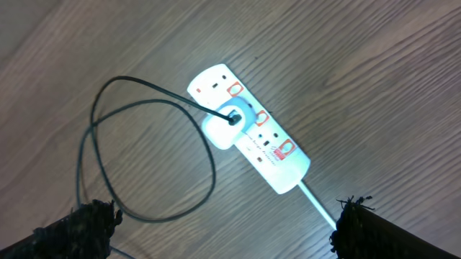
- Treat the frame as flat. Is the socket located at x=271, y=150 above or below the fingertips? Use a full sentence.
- The socket located at x=271, y=150 appears above the fingertips in the frame.
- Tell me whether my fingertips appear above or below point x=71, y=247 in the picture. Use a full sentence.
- The fingertips appear above point x=71, y=247 in the picture.
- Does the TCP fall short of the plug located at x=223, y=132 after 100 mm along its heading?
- yep
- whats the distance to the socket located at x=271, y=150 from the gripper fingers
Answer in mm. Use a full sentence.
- The socket located at x=271, y=150 sits 237 mm from the gripper's fingertips.
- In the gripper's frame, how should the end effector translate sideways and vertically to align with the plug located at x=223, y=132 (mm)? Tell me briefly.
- You'd move 7 mm left and 58 mm down.
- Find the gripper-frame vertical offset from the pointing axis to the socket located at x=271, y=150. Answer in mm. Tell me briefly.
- Go 92 mm down.
